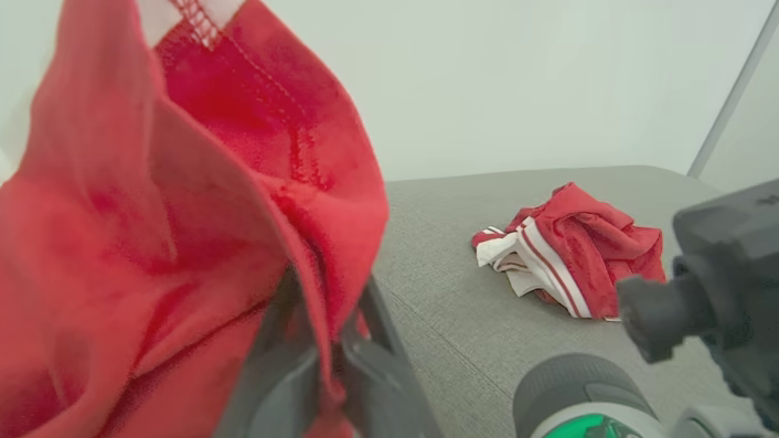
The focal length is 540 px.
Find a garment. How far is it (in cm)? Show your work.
Location: (572, 244)
Edge pixels: (546, 300), (599, 202)
Apparent size = √((599 - 546)² + (300 - 202)²) = 111 px
Actual size ≈ 10.1 cm
Depth = focal length × actual size / apparent size = 540 × 10.1 / 111 = 49.1 cm
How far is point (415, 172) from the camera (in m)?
0.900
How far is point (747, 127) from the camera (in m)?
1.149
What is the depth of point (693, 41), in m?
1.133
